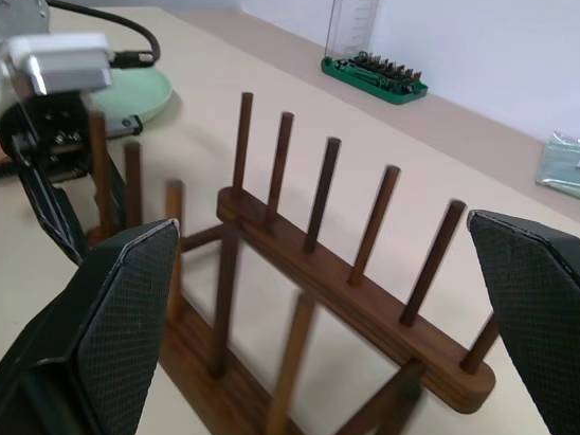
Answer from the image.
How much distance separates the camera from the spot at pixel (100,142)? 20.1 cm
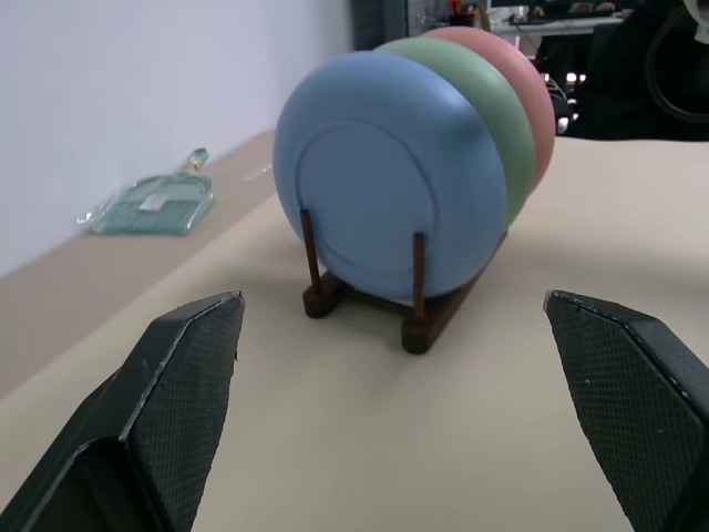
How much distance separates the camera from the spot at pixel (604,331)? 8.0 cm
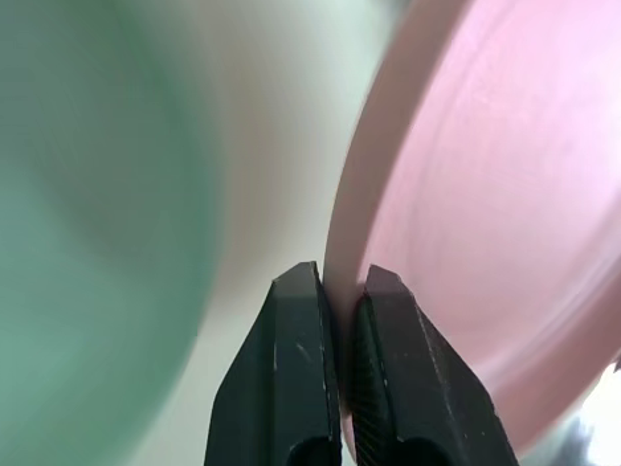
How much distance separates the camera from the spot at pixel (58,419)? 13.4 cm
